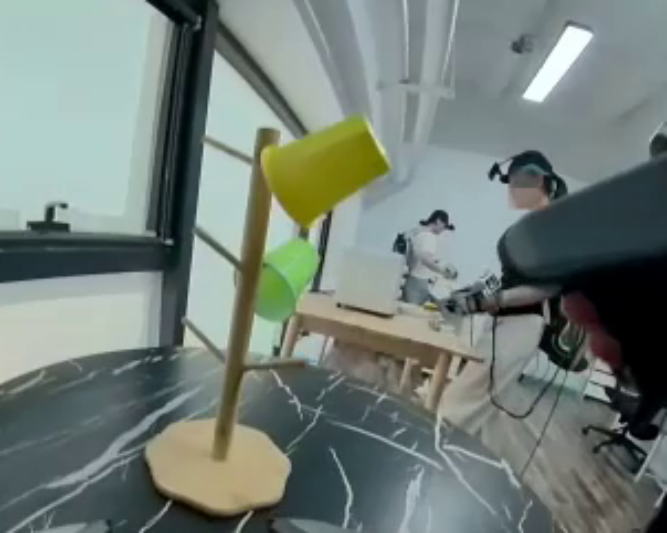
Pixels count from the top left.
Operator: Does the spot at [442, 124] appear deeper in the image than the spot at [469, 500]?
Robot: yes
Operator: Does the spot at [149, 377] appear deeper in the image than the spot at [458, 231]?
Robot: no
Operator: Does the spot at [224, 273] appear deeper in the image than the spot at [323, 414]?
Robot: yes
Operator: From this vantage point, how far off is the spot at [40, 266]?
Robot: 53.2cm
